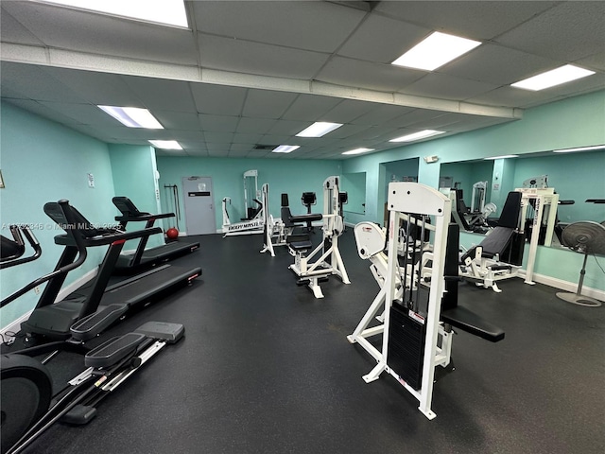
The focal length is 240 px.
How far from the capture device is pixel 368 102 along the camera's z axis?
3.02 metres

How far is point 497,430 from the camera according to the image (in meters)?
1.44

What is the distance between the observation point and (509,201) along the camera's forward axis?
3398mm

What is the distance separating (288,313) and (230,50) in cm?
273

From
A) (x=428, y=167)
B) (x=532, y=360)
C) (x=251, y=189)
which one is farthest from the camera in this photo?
(x=251, y=189)

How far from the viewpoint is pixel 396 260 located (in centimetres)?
172

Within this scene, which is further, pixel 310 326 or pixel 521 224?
pixel 521 224

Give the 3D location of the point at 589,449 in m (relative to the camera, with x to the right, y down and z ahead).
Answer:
(1.62, 1.25, 1.33)

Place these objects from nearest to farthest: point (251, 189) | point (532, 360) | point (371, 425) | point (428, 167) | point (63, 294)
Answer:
point (371, 425), point (532, 360), point (63, 294), point (428, 167), point (251, 189)

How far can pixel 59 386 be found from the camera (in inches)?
70.2

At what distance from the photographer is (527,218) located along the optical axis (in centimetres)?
407

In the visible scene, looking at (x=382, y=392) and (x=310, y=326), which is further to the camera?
(x=310, y=326)

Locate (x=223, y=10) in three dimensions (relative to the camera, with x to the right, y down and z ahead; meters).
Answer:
(-0.51, -1.41, 1.54)

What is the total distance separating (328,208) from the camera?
12.9 ft

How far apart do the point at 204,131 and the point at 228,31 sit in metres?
2.90

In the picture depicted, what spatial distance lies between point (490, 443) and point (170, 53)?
3.61 m

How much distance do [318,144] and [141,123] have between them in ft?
12.0

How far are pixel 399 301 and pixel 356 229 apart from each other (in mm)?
718

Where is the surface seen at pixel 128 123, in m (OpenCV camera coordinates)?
(-2.77, -1.64, 3.74)

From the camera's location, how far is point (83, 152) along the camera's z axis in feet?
13.3

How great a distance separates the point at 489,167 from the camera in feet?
17.7

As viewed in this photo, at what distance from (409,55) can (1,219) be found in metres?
4.25
